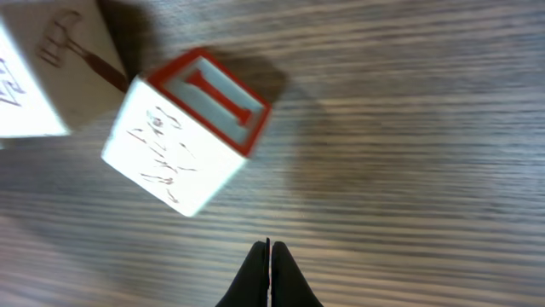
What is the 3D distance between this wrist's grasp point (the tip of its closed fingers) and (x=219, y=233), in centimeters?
4.1

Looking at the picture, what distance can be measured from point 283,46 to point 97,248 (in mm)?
165

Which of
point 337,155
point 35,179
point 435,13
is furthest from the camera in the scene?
point 35,179

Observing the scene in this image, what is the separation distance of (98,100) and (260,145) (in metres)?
0.051

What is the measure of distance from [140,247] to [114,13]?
0.121 meters

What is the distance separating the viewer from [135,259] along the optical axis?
161 mm

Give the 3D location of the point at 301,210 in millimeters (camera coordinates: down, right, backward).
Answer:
(23, 13, -109)

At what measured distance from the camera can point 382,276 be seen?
0.395 ft

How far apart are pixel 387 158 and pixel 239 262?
9.0cm

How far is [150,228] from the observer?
0.457ft

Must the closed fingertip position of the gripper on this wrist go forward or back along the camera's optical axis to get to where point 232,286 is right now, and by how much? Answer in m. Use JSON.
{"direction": "back", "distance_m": 0.031}

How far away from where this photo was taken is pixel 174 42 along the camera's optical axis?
0.081 metres

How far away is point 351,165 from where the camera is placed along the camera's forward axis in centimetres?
9.2

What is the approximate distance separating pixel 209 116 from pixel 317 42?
3.4 cm

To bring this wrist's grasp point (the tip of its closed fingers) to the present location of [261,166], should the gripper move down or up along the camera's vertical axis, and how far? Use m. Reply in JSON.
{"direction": "up", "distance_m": 0.030}

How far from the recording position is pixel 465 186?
0.087 m

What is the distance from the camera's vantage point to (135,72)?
9.0cm

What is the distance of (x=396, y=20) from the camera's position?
2.59 inches

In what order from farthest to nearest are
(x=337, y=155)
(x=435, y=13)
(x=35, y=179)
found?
(x=35, y=179), (x=337, y=155), (x=435, y=13)

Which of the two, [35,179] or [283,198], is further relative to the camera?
[35,179]

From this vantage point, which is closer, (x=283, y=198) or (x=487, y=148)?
(x=487, y=148)

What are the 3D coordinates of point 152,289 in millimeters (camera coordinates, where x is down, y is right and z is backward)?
(90, -77, -180)

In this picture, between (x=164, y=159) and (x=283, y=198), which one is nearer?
(x=164, y=159)

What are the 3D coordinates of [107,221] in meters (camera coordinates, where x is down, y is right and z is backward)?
(0.036, -0.086, -0.145)

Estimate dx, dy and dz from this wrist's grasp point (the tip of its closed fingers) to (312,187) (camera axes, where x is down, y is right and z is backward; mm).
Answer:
(-22, 16, -6)

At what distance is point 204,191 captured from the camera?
0.236ft

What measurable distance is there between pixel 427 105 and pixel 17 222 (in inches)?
8.92
